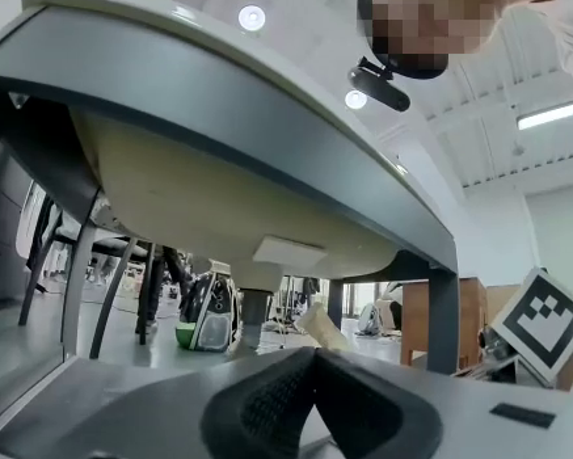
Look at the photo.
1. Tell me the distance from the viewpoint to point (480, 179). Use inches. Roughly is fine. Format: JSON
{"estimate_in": 102}
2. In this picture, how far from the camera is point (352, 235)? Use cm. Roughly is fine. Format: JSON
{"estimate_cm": 23}
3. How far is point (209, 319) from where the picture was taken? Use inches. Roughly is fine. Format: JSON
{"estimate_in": 34}
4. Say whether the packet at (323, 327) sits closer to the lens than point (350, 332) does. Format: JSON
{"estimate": true}
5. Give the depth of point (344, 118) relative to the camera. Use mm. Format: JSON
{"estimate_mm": 171}
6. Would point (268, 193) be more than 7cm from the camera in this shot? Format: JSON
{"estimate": true}
